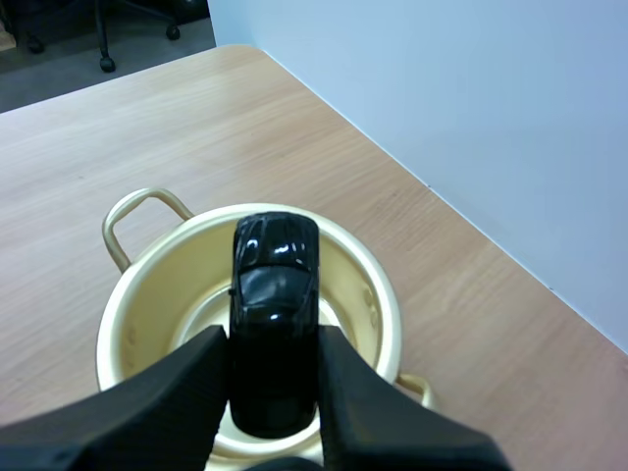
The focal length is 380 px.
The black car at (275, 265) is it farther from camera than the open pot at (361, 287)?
No.
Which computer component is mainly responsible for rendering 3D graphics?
The graphics card (GPU)
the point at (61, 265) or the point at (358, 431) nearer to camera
The point at (358, 431).
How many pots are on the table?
One
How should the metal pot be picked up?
Grip it by one of its looped side handles and keep it level.
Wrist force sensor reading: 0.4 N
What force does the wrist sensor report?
0.4 N
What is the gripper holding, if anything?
A black toy car
